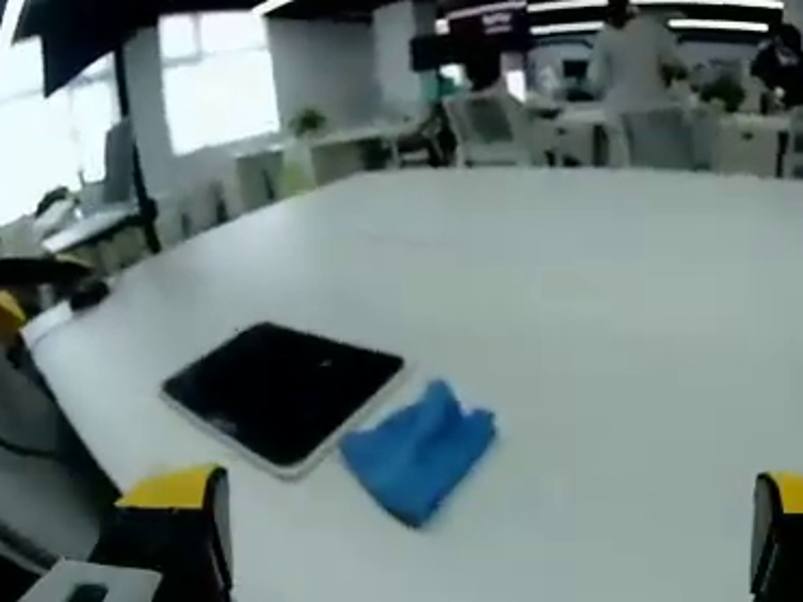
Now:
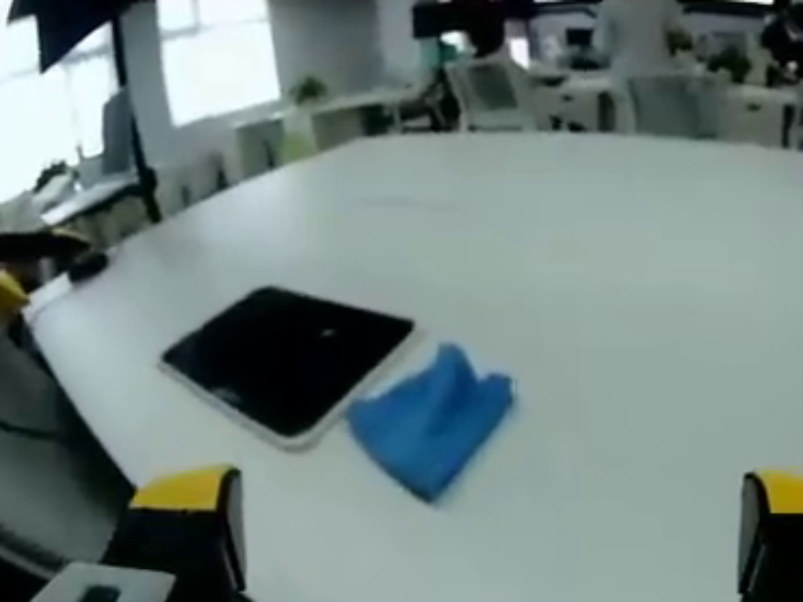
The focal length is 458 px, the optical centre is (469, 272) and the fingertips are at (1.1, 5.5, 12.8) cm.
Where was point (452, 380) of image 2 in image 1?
[440, 414]
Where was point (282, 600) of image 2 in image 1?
out of view
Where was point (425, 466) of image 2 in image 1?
[413, 494]
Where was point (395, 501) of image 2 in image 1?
[383, 528]
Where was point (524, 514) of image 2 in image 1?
[507, 541]
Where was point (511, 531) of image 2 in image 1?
[494, 557]
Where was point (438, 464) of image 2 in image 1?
[425, 492]
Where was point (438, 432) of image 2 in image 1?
[426, 462]
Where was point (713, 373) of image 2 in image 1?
[695, 403]
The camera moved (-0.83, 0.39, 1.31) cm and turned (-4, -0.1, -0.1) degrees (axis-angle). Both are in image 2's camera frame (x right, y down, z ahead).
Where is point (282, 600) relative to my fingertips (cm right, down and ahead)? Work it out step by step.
Match in image 1: out of view, so can't triangulate
Estimated depth ~ 17.4 cm
Right of the camera ~ -9.5 cm
Down from the camera ~ 16.7 cm
From the fingertips = (right, down, depth) - fingertips = (-9.5, 16.7, 17.4) - (1.1, 5.5, 12.8) = (-10.6, 11.2, 4.6) cm
Would the fingertips close on that exact spot? no
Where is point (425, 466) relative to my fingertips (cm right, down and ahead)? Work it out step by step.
Match in image 1: (413, 494)
Lens distortion: too large to triangulate
Estimated depth ~ 24.4 cm
Right of the camera ~ -2.5 cm
Down from the camera ~ 11.1 cm
From the fingertips = (right, down, depth) - fingertips = (-2.5, 11.1, 24.4) - (1.1, 5.5, 12.8) = (-3.6, 5.6, 11.6) cm
Would the fingertips close on that exact spot? no
